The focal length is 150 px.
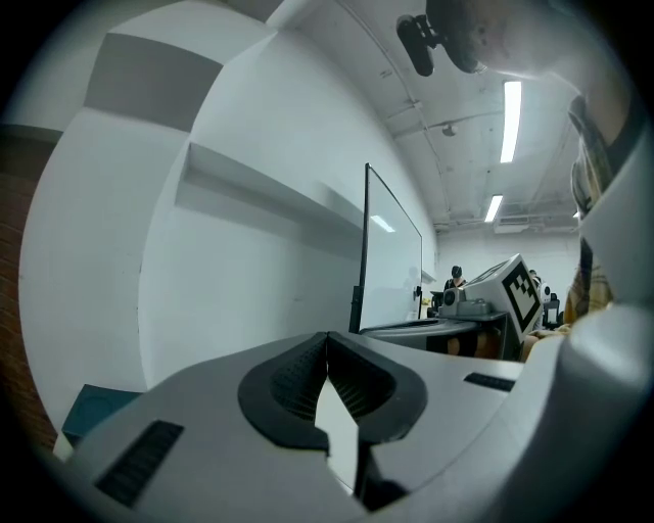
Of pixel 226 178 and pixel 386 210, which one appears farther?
pixel 386 210

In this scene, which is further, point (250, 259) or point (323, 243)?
point (323, 243)

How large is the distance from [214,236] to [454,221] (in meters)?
3.863

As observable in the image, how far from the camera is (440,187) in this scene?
78.87 inches

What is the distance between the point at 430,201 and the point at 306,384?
10.510 feet

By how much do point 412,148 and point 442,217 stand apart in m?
1.859

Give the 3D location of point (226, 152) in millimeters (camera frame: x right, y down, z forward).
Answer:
(-285, -302, 339)

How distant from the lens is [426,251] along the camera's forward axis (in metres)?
2.249

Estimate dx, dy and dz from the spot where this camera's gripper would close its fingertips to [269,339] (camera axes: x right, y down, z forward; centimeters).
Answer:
(-25.1, 28.5, 47.3)

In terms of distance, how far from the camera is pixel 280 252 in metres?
0.634

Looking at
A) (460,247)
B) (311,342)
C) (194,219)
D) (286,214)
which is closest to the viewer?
(311,342)

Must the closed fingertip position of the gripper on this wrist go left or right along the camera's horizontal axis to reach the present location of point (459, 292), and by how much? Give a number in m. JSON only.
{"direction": "right", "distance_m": 0.145}

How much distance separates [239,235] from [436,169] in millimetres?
2475

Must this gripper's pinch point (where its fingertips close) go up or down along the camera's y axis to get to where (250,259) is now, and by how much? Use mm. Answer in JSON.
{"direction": "up", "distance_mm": 51}

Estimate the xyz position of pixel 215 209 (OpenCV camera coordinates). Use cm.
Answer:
(-38.2, -16.9, 44.6)

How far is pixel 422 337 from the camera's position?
0.374 feet

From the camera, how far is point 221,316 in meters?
0.457

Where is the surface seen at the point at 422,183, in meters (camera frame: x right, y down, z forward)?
(1.485, -1.186, 2.041)

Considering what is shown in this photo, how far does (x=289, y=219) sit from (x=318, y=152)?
0.328m

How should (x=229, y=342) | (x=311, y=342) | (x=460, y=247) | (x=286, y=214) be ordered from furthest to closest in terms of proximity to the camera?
(x=460, y=247)
(x=286, y=214)
(x=229, y=342)
(x=311, y=342)

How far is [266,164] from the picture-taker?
17.06 inches

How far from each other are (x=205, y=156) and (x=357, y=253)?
0.936 metres

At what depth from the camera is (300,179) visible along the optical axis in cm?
53.6

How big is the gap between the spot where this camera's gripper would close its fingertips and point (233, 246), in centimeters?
52.5

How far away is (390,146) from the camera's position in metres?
1.360

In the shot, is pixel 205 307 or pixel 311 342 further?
pixel 205 307

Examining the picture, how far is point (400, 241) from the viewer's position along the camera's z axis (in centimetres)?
87.2
